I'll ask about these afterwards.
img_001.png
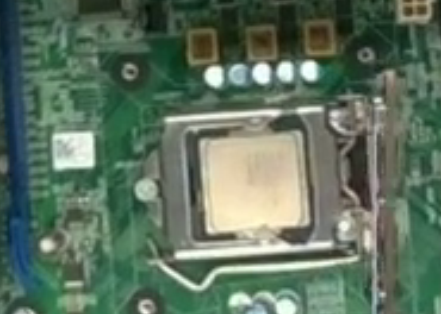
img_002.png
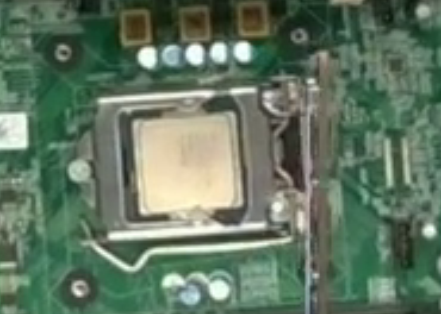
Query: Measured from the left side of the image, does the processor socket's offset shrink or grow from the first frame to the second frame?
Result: shrink
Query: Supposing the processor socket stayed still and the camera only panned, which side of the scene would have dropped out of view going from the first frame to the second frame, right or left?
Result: left
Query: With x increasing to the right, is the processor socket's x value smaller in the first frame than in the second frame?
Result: no
